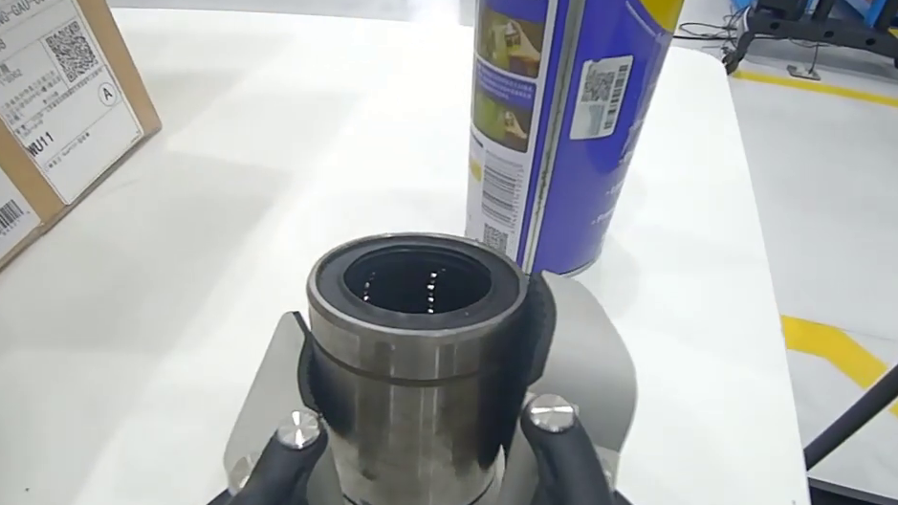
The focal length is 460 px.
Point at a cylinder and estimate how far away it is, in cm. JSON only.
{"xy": [412, 321], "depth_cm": 9.1}
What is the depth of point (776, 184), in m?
1.266
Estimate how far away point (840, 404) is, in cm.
79.9
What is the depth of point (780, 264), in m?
1.054
